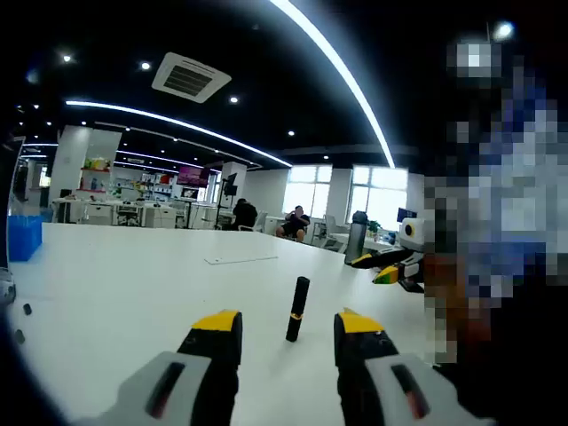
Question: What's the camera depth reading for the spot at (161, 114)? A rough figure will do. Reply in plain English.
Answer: Maybe 2.7 m.

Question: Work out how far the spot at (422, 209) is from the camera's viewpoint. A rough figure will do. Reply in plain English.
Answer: It's about 3.6 m away.

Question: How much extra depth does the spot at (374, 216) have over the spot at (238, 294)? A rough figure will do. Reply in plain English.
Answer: Estimated 4.1 m.

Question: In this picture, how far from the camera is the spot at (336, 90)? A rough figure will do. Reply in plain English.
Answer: Looks like 2.2 m.

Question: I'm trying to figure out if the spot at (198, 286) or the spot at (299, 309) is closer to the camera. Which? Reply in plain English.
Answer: The spot at (299, 309), by the look of it.

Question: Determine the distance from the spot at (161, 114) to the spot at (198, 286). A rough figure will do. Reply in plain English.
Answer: Around 4.2 m, point to point.

